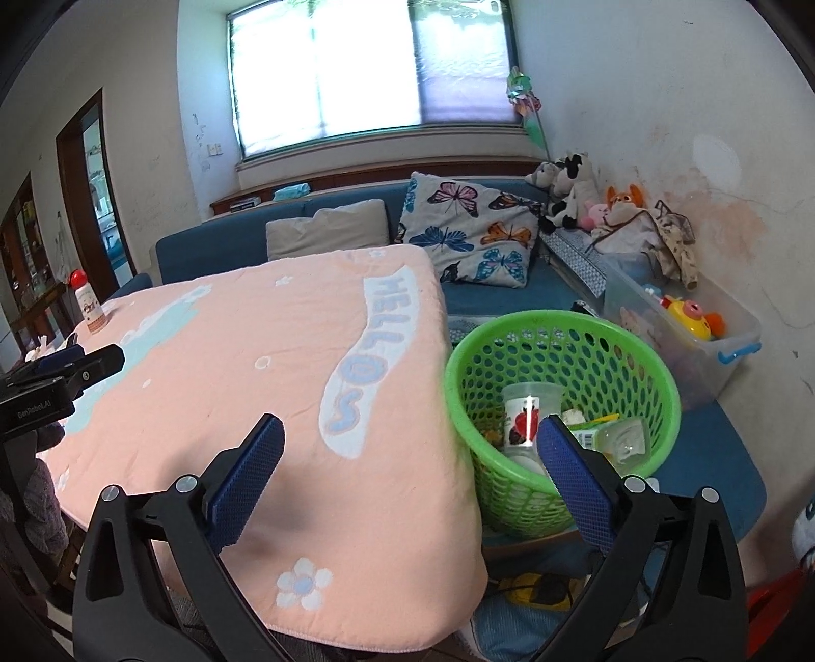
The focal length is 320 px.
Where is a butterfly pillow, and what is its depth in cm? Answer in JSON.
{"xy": [479, 233], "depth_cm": 121.9}
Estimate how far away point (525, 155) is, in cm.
179.7
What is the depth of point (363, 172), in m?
1.53
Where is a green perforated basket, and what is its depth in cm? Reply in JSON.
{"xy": [606, 370], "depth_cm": 37.2}
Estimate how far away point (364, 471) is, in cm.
25.0
